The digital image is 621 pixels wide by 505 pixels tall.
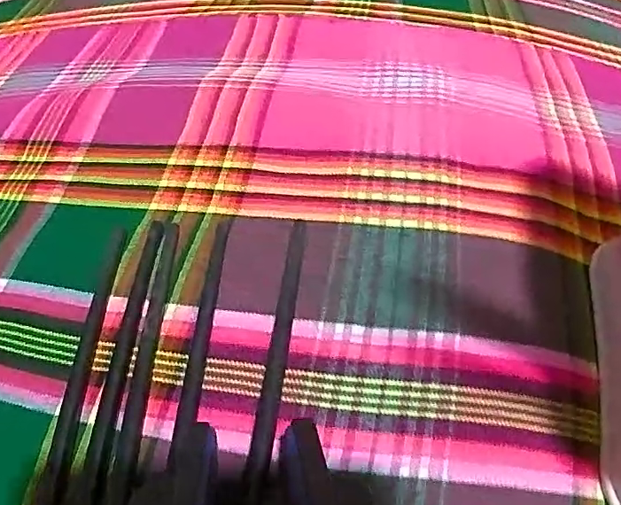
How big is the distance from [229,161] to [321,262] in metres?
0.06

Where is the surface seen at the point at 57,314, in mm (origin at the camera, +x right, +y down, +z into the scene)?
(-75, 18, 148)

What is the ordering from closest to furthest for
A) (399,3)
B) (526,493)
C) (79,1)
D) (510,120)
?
1. (526,493)
2. (510,120)
3. (399,3)
4. (79,1)

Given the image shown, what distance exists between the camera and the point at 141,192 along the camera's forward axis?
18.0 cm

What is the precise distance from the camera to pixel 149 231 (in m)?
0.17

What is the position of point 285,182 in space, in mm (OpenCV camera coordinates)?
(-8, -23, 180)

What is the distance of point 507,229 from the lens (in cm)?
16.6

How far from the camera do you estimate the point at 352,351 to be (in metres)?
0.14

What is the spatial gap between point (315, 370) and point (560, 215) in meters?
0.10

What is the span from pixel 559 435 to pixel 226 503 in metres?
0.09

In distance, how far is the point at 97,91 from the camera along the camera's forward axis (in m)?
0.22

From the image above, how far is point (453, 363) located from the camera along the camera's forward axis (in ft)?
0.45

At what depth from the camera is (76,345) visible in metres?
0.14

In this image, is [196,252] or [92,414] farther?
[196,252]

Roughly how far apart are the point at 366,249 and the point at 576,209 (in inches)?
3.08

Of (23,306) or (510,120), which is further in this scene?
(510,120)

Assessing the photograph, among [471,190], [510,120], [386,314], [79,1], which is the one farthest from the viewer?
[79,1]

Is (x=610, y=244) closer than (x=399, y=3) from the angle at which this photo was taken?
Yes

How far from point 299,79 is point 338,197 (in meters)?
0.07

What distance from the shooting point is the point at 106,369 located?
0.449 ft

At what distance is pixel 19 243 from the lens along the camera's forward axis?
0.17m

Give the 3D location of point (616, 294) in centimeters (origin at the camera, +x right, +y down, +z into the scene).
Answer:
(9.2, 1.0, 14.5)

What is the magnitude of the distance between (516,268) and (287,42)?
149 mm
